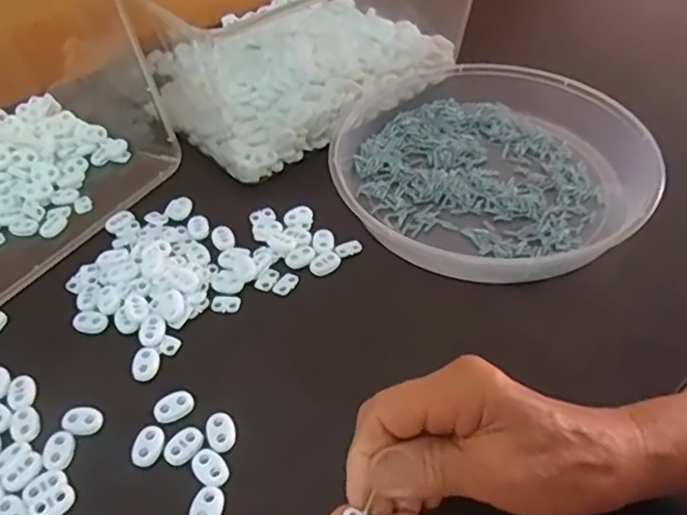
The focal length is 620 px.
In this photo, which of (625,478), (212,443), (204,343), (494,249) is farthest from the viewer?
(494,249)

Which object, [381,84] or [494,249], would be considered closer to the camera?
[494,249]

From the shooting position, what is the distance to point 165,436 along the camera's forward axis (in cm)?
35.0

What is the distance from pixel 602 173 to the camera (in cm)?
49.1

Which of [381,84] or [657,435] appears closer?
[657,435]

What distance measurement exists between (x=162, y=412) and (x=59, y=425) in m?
0.06

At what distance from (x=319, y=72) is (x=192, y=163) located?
0.13 meters

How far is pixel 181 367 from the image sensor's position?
384mm

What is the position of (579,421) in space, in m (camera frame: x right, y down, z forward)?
(0.097, 0.067, 0.259)

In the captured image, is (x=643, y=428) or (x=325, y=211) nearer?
(x=643, y=428)

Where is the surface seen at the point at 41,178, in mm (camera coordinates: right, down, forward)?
(-244, -63, 497)

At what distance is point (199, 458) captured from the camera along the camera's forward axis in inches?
13.33

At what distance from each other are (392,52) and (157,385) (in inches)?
13.84

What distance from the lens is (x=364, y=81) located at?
531 mm

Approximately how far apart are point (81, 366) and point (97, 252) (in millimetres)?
102

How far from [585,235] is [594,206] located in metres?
0.03

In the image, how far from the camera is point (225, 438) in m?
0.35

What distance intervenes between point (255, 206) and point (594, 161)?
273 millimetres

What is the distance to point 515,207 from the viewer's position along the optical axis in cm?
46.7

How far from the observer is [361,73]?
532mm

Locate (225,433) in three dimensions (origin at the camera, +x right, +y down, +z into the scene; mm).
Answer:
(-66, 98, 349)

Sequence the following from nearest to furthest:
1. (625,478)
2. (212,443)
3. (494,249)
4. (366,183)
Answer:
(625,478)
(212,443)
(494,249)
(366,183)

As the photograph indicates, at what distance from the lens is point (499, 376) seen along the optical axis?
26.1 centimetres
